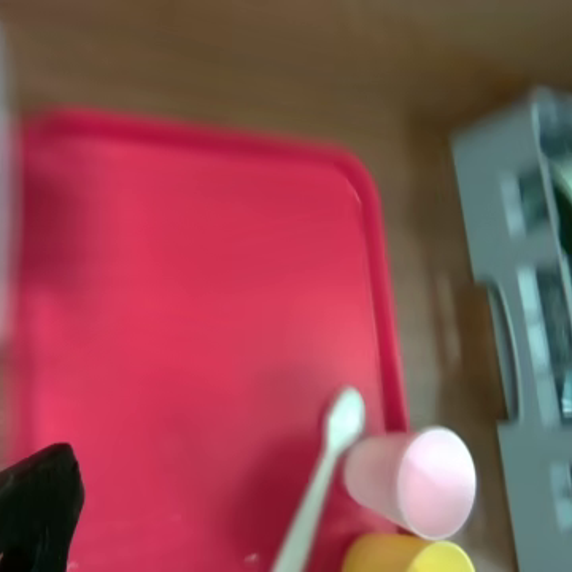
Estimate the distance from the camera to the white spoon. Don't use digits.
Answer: Forty-two centimetres.
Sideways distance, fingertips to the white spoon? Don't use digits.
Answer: One centimetre right.
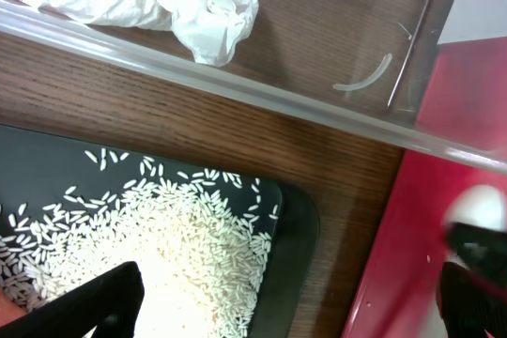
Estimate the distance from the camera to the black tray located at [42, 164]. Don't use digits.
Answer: Fifteen centimetres.
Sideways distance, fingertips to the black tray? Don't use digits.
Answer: Twelve centimetres left.
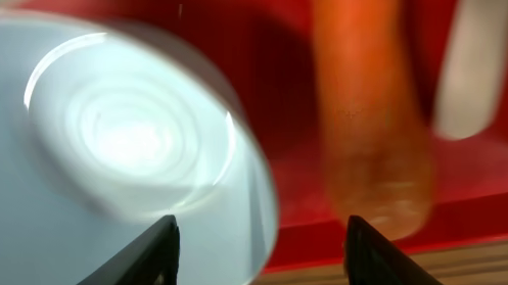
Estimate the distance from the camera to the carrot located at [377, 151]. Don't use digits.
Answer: Eleven centimetres.
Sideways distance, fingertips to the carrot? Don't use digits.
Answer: Four centimetres right.
